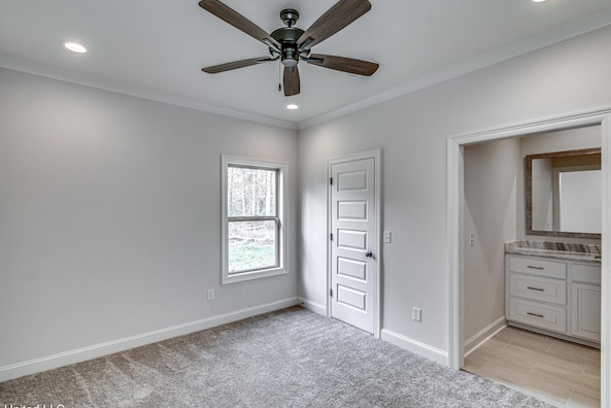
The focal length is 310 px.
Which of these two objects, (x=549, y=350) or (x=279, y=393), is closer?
(x=279, y=393)

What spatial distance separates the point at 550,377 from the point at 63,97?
4.86 m

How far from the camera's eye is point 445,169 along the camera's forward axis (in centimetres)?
281

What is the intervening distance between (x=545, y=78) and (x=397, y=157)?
1.31m

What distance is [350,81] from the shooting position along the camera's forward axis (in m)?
3.02

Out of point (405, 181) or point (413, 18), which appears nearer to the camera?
point (413, 18)

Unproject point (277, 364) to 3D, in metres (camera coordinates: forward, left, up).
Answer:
(2.81, 0.25, -1.45)

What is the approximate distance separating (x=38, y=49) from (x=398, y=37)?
272cm

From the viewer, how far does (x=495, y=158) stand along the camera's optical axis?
352 cm

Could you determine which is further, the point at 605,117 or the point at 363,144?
the point at 363,144

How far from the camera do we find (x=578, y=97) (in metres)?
2.12

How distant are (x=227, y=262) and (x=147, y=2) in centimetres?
271

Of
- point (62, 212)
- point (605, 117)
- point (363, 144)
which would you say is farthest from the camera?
point (363, 144)

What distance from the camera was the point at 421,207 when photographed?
2.99 metres

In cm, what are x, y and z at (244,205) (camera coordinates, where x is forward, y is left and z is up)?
(408, 80, -2)

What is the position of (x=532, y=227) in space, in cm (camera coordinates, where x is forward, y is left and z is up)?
(388, -280, -29)

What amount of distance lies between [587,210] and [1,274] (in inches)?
223

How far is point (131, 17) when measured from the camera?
2017 mm

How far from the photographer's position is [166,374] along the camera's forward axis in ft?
8.63

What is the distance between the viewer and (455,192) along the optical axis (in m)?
2.73

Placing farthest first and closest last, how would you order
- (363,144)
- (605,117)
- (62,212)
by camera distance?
1. (363,144)
2. (62,212)
3. (605,117)

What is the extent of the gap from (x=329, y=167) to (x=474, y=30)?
7.02 feet

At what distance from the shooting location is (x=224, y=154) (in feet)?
12.4
